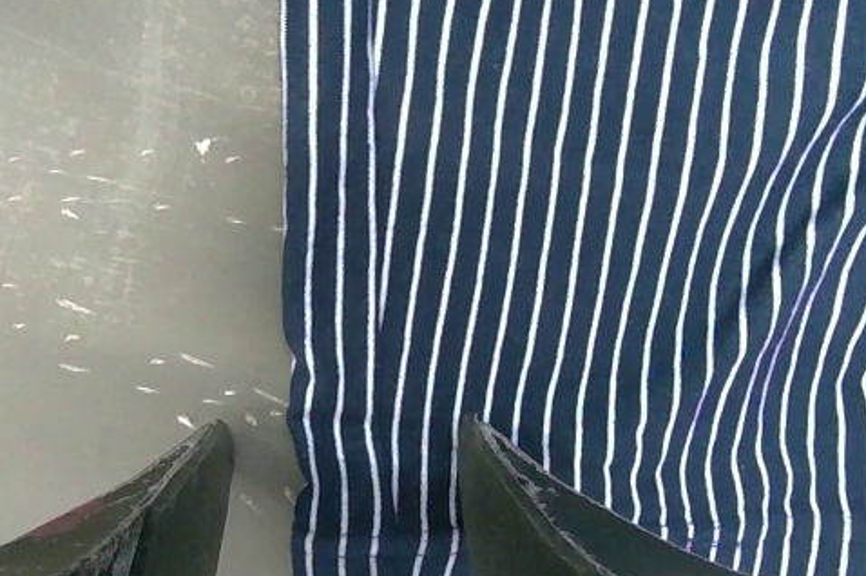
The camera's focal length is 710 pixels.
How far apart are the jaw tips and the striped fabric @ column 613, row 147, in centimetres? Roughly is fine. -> The distance separating the striped fabric @ column 613, row 147 from the fingertips is 8 cm.
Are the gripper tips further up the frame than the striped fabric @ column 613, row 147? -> No.
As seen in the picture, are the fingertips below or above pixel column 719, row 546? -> In the picture, the fingertips are above pixel column 719, row 546.
